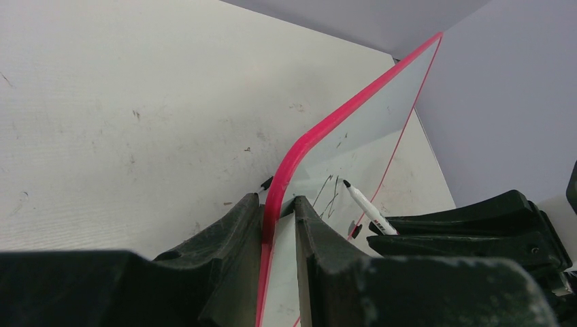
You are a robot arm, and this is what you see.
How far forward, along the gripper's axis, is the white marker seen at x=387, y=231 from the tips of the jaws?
Approx. 38 mm
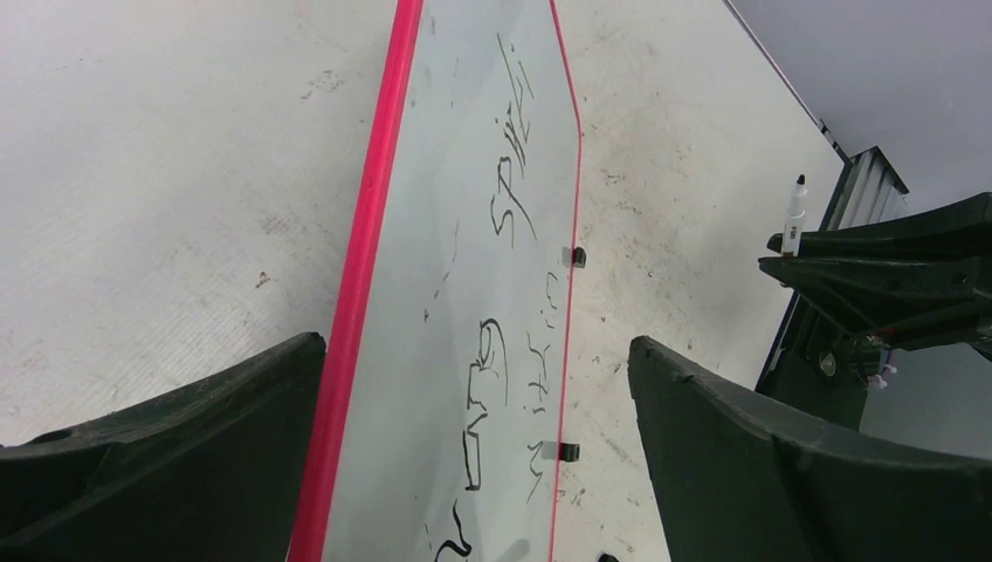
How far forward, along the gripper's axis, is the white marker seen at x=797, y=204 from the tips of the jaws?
Approx. 156 mm
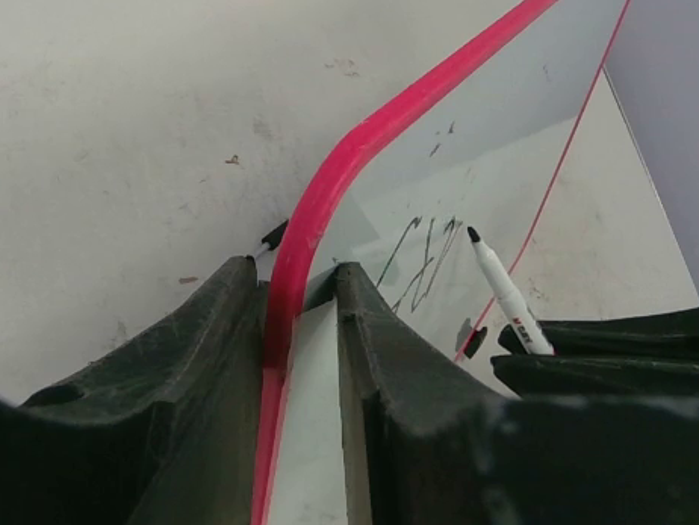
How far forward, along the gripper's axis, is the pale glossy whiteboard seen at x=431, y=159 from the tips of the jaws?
Approx. 38 mm
